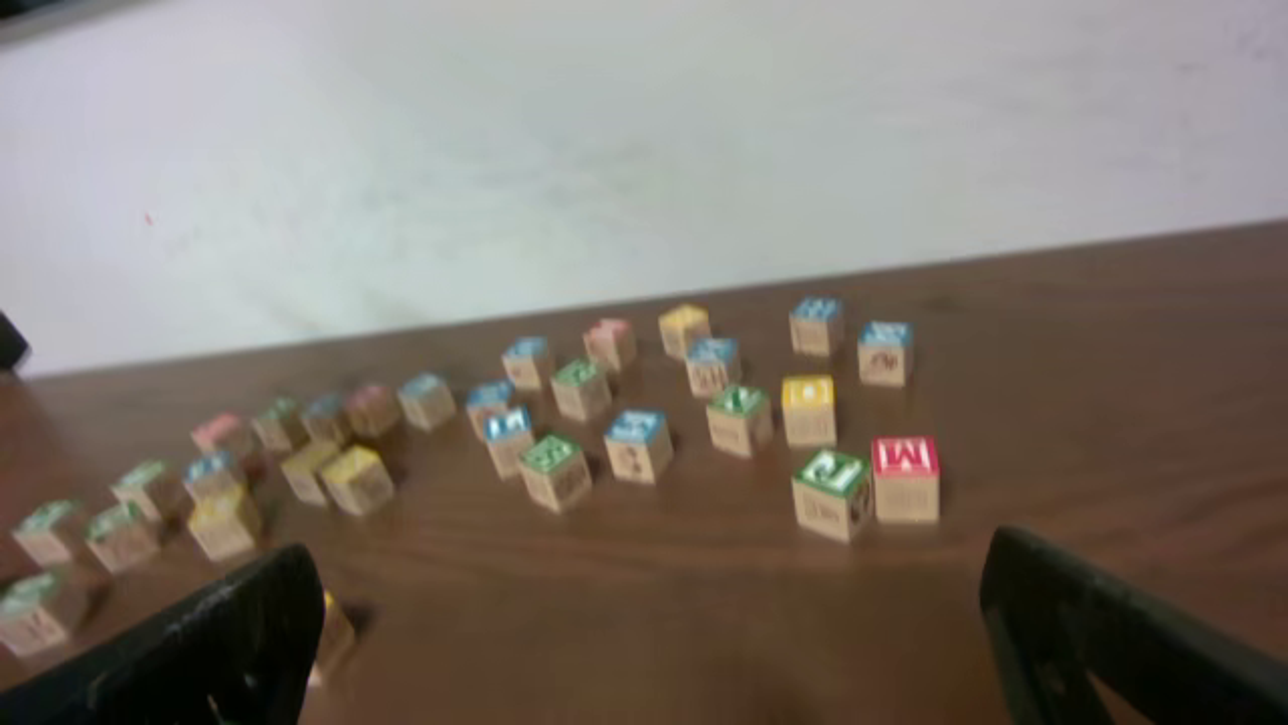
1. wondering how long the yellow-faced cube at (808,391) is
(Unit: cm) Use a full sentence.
In real life, the yellow-faced cube at (808,391) is about 4.1 cm long.
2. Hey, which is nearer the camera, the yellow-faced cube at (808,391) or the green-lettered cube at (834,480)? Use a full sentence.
For the yellow-faced cube at (808,391) versus the green-lettered cube at (834,480), closer to the camera is the green-lettered cube.
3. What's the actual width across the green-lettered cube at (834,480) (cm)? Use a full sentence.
A grasp on the green-lettered cube at (834,480) requires a jaw opening of about 3.7 cm.
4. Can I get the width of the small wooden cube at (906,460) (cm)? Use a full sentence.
The width of the small wooden cube at (906,460) is 3.0 cm.
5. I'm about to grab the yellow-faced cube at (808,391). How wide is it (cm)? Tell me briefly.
The yellow-faced cube at (808,391) is roughly 2.9 cm across.
